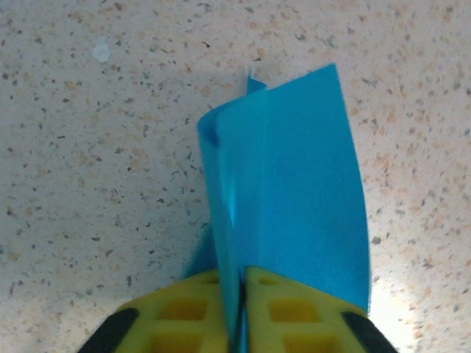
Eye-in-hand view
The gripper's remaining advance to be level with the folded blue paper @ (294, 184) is 36 millimetres.
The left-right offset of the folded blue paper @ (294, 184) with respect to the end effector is 22 millimetres right.
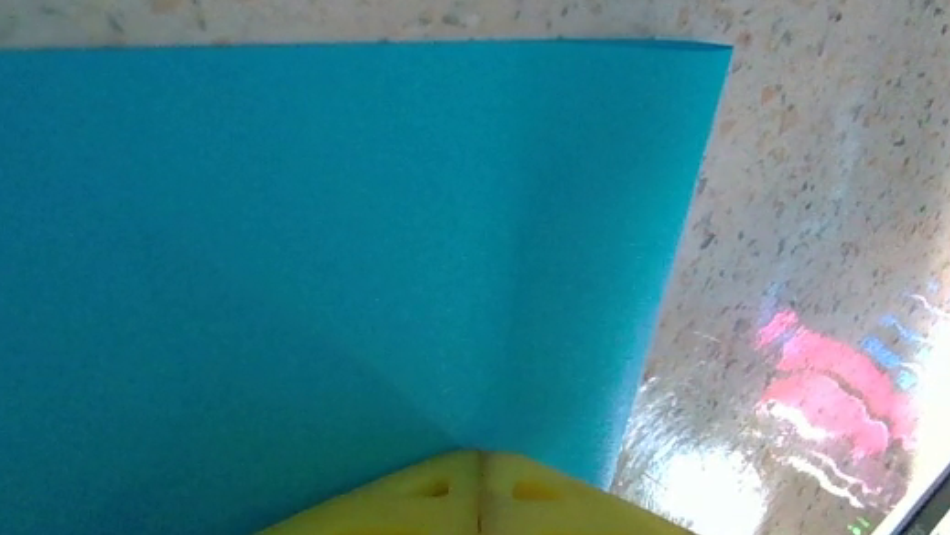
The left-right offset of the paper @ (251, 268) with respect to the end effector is 19 millimetres left.
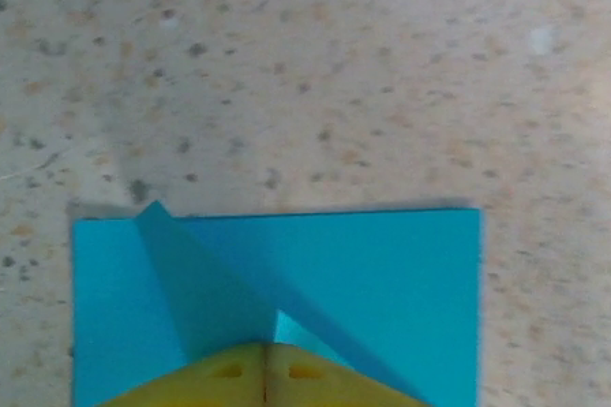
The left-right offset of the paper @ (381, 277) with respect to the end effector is 26 millimetres right.
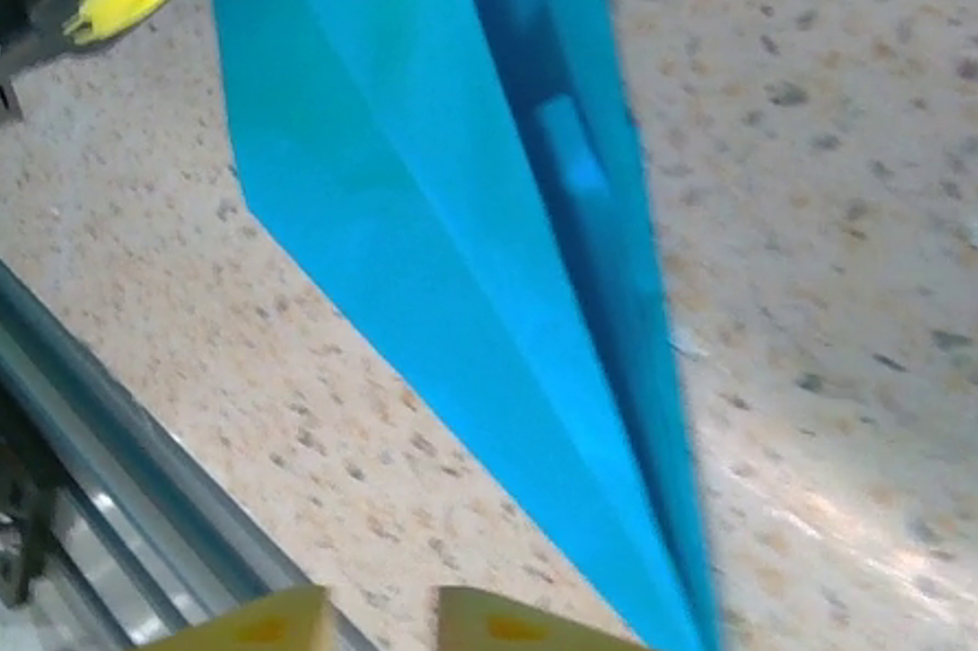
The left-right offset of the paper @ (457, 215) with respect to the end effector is 14 millimetres right.
